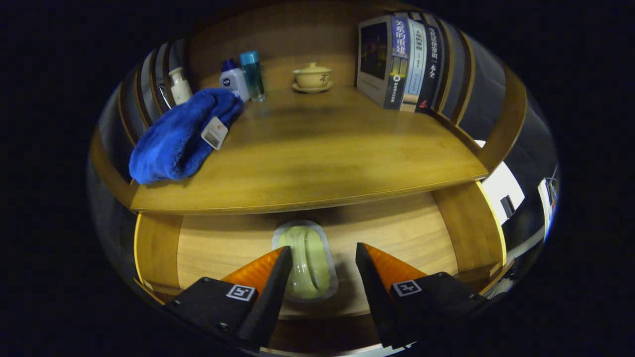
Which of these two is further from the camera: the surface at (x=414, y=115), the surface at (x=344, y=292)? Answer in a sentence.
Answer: The surface at (x=414, y=115), it's more distant.
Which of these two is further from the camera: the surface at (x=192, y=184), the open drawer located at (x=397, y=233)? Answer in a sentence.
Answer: The open drawer located at (x=397, y=233), it's more distant.
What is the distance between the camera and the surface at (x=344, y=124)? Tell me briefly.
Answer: 20.8 centimetres from the camera.
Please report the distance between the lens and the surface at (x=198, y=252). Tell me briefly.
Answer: About 19.9 centimetres.
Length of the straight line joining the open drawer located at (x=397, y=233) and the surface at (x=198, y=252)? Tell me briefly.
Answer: Looks like 34.3 centimetres.
